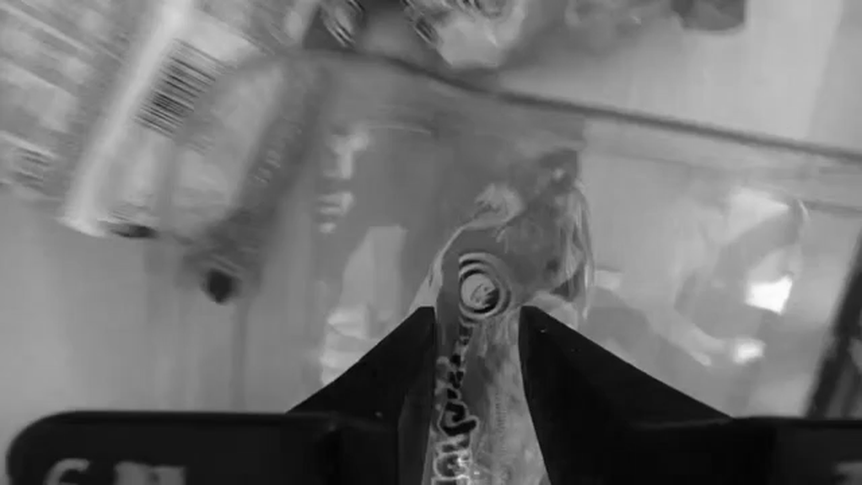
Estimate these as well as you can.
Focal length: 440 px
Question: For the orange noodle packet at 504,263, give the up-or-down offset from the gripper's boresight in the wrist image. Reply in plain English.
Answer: Nudge it 1.5 cm up.

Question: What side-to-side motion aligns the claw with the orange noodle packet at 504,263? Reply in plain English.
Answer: Should be 0.7 cm right.

